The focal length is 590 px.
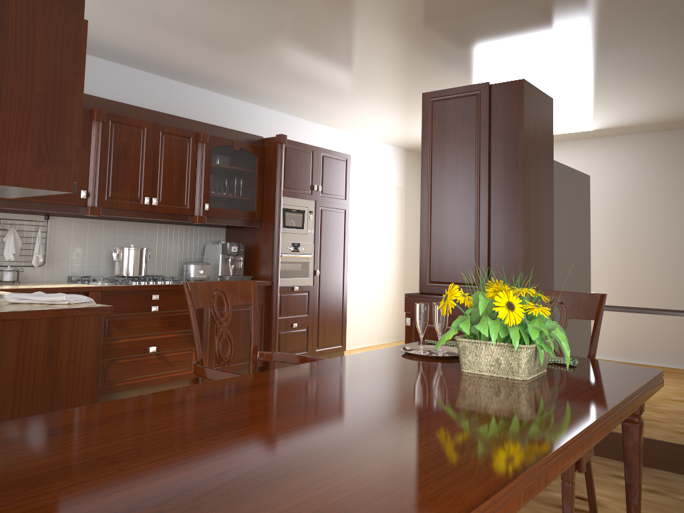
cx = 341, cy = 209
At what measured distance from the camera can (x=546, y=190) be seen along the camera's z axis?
4.01 meters

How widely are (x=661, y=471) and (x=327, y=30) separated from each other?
3.07m

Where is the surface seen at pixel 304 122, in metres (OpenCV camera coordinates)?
(-0.39, -0.90, 6.15)

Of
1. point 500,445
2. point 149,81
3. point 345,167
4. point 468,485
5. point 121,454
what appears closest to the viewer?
point 468,485

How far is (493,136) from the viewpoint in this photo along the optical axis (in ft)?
12.6

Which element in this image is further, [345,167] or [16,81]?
[345,167]

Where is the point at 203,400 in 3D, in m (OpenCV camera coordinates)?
(-0.27, 0.37, 1.13)

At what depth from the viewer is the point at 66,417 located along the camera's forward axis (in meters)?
0.99

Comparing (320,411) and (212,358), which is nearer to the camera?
(320,411)

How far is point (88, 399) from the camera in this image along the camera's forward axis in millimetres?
2301

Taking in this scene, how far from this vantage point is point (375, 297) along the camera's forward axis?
23.2 feet

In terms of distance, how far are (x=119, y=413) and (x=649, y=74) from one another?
14.8 feet

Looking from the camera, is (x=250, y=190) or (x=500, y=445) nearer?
(x=500, y=445)

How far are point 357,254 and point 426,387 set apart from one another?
551 cm

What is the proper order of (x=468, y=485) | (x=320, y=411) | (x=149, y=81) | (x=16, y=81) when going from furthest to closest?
1. (x=149, y=81)
2. (x=16, y=81)
3. (x=320, y=411)
4. (x=468, y=485)

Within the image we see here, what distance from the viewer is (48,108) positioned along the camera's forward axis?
2231 millimetres

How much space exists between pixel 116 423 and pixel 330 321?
4.57 m

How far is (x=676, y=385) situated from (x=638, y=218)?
1.91 meters

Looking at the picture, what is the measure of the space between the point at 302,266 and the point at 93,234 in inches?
68.7

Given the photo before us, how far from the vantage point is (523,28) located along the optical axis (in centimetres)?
359

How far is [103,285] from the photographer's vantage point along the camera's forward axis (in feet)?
12.1

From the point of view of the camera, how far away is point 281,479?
2.44 ft

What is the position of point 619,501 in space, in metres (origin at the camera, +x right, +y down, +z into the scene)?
(1.22, 1.29, 2.60)
